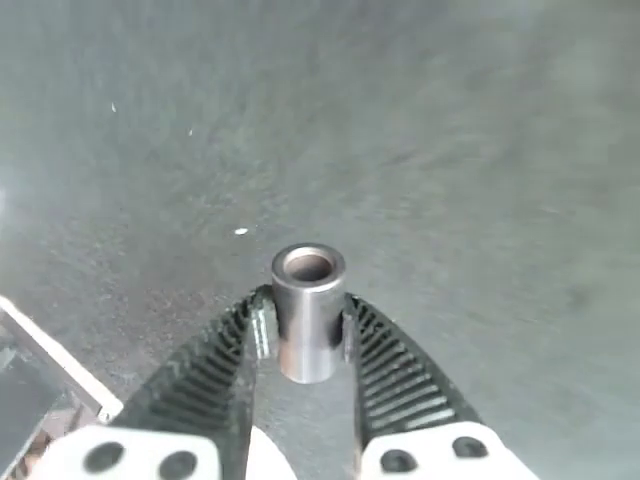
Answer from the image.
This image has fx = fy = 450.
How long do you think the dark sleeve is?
I'd say 41 millimetres.
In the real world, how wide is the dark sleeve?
Looks like 17 millimetres.
